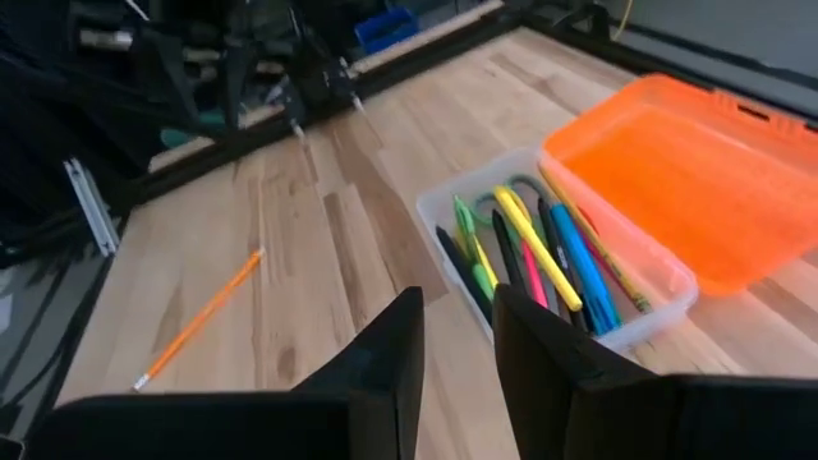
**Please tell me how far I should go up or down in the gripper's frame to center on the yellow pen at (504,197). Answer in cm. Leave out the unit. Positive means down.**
+4.4

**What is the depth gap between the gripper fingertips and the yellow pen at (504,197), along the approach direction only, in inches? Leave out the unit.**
10.1

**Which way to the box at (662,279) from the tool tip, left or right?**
right

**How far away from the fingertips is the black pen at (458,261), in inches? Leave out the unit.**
9.3

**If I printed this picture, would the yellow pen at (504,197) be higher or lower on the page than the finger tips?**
higher

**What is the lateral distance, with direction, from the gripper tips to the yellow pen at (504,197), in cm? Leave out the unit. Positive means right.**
+6.6

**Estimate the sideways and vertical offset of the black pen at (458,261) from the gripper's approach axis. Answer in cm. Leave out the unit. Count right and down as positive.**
+2.4, +8.9

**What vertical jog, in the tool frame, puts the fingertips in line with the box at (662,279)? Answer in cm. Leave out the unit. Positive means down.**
+7.5

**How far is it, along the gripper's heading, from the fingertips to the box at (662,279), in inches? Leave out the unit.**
6.3

